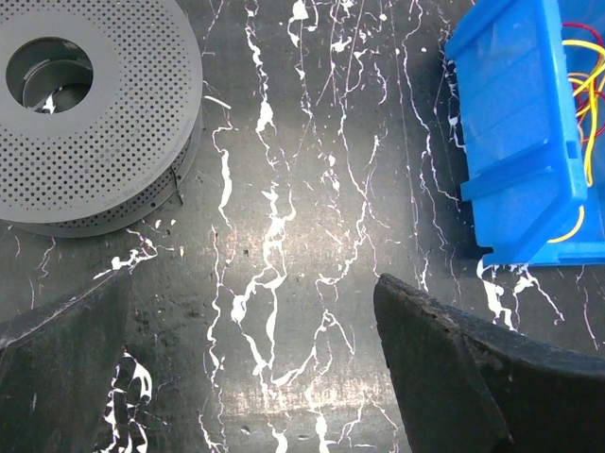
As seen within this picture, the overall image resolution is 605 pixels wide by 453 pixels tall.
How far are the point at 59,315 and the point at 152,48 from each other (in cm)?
22.8

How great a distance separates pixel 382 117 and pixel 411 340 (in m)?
0.291

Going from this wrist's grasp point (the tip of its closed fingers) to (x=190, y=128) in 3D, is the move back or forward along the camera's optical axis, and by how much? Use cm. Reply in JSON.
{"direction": "forward", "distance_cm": 11.5}

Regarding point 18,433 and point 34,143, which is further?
point 34,143

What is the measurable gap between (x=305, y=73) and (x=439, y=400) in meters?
0.320

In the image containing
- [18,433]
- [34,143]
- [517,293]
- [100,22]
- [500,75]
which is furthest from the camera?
[517,293]

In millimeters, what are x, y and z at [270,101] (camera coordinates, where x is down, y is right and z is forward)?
(-108, -28, 352)

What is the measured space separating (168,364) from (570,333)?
0.344 metres

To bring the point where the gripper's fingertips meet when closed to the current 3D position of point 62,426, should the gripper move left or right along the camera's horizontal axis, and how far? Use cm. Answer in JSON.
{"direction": "left", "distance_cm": 3.9}

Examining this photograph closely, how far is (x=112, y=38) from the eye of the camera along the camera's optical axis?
26.0 centimetres

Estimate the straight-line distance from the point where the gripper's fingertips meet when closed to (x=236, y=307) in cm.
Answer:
17.6

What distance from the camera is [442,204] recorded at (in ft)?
1.225

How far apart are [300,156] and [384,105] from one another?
3.69 inches

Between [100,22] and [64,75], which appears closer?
[100,22]

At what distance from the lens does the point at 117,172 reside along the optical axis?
24.6 centimetres

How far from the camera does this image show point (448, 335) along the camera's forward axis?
9.4 centimetres

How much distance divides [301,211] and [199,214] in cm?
8.3

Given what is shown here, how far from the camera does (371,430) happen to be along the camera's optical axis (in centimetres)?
32.5

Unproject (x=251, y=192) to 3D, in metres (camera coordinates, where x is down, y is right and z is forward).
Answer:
(-0.028, -0.042, 0.334)

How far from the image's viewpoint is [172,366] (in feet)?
0.974

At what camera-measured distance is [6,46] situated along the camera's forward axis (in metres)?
0.243

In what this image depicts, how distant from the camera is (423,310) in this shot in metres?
0.108

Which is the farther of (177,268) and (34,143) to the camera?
(177,268)

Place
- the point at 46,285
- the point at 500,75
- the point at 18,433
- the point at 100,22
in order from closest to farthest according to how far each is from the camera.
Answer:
the point at 18,433
the point at 100,22
the point at 46,285
the point at 500,75

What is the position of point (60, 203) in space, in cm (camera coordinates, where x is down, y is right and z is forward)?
(-1.4, -14.8, 23.4)

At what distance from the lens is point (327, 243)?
342 mm

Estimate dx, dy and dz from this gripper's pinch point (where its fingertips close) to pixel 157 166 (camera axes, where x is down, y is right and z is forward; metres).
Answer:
(-0.058, -0.074, 0.105)
